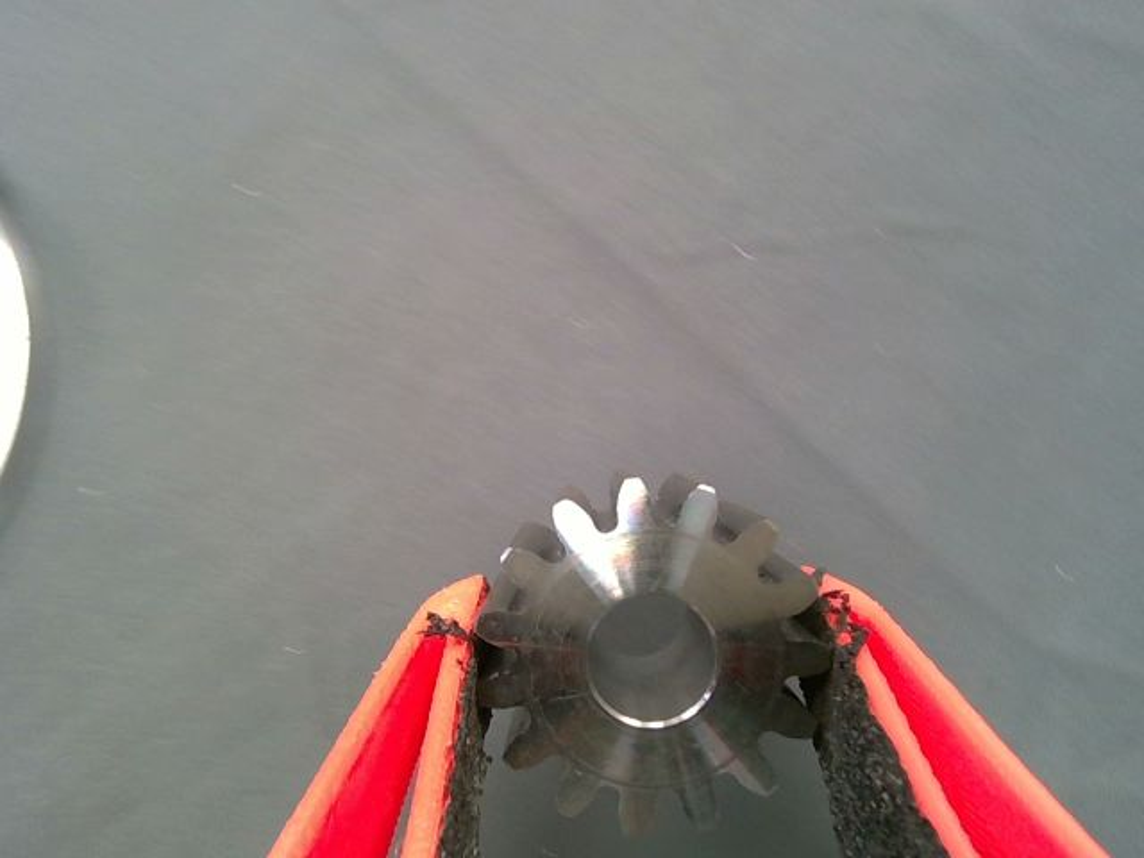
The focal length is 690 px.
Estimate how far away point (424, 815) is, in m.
0.060
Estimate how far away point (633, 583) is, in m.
0.077
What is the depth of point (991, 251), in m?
0.168
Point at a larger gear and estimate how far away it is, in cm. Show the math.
Pixel: (656, 701)
Endpoints: (490, 655), (830, 655)
Span in pixels = 830 − 490 = 340 px
Real span ≈ 3.9 cm
Distance = focal length × real span / span in pixels = 690 × 3.9 / 340 = 7.9 cm
